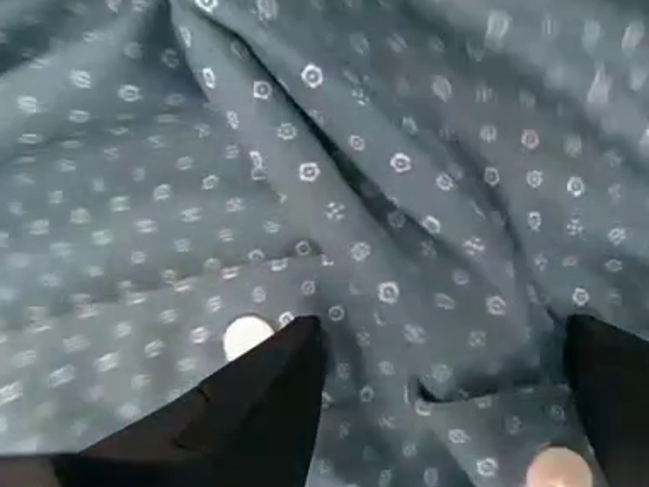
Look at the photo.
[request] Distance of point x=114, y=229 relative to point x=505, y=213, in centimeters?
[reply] 7.3
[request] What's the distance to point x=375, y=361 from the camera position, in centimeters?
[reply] 10.0
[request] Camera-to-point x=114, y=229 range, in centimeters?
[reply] 11.0
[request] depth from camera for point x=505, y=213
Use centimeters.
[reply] 9.4
